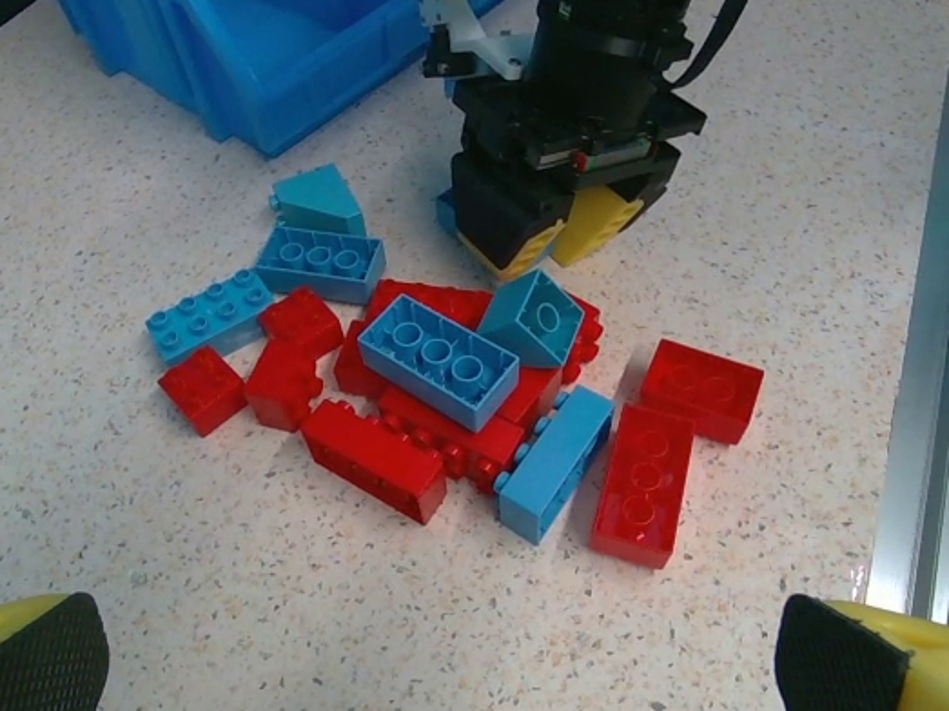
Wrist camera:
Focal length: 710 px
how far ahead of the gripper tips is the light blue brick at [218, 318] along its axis 27.0 cm
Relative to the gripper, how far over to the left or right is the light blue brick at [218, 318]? 11.6 cm to the left
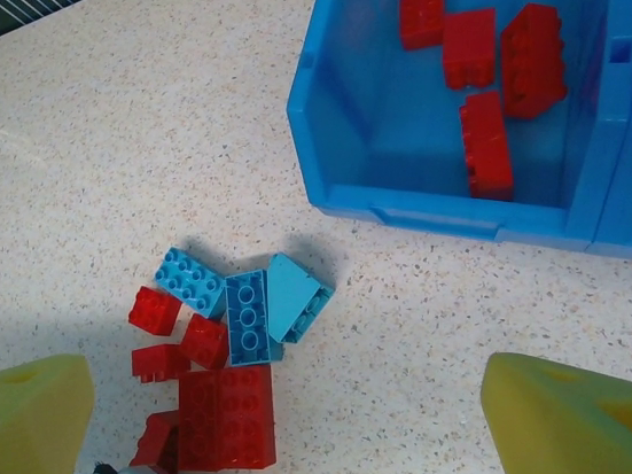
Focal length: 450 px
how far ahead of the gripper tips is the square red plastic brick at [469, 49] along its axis 23.9 cm
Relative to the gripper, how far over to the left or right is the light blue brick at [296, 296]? 0.9 cm to the right
